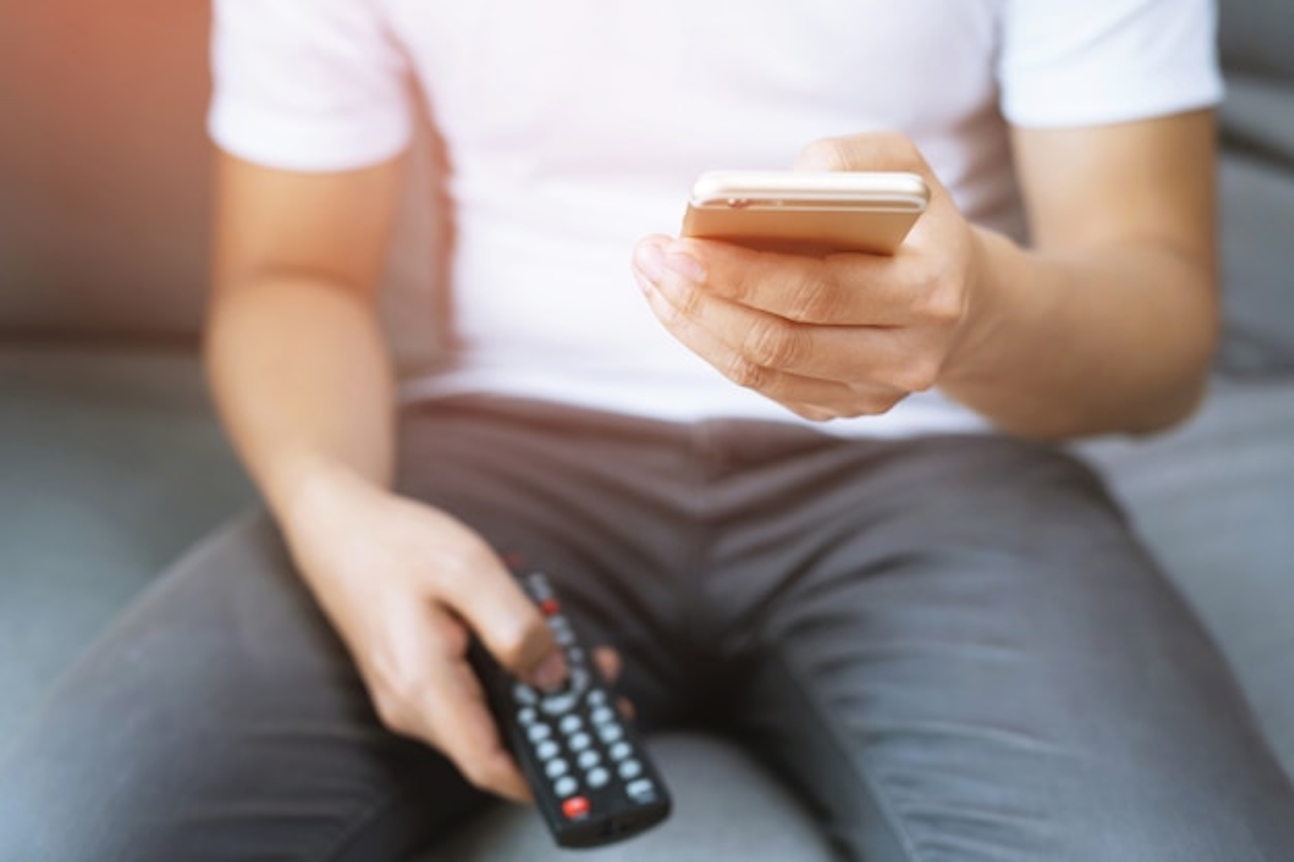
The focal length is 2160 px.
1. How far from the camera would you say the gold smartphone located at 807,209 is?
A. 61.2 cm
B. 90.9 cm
A. 61.2 cm
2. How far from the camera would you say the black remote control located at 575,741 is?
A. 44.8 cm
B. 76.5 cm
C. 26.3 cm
B. 76.5 cm
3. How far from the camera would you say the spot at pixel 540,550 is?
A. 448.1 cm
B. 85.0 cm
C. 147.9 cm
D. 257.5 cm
B. 85.0 cm
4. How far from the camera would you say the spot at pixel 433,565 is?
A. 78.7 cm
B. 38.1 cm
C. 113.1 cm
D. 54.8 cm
A. 78.7 cm
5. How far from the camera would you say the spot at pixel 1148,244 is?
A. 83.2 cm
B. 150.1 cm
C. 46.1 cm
A. 83.2 cm
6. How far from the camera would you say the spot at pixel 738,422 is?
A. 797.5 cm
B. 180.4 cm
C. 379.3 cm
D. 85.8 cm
D. 85.8 cm
